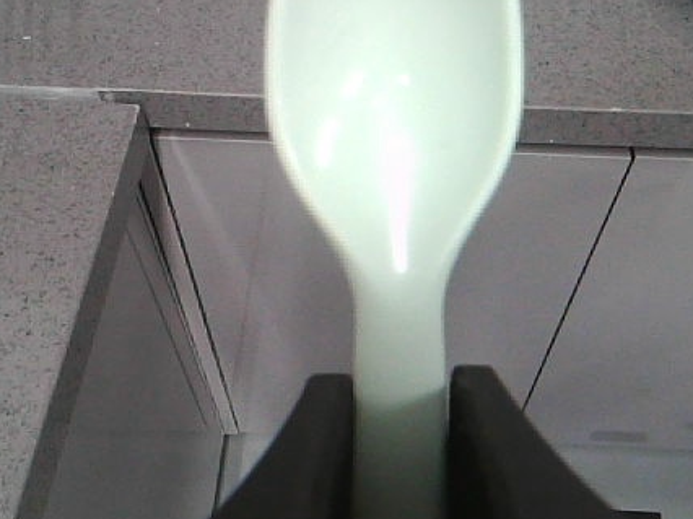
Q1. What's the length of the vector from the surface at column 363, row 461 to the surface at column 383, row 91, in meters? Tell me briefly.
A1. About 0.058 metres, straight-line.

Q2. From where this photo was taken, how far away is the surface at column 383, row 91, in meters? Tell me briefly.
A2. Estimated at 0.129 metres.

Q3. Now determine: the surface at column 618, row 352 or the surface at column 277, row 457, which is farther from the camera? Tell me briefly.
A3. I'd go with the surface at column 618, row 352.

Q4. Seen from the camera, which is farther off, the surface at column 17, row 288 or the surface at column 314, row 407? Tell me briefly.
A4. That would be the surface at column 17, row 288.

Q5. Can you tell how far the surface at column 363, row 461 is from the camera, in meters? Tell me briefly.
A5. Close to 0.113 metres.

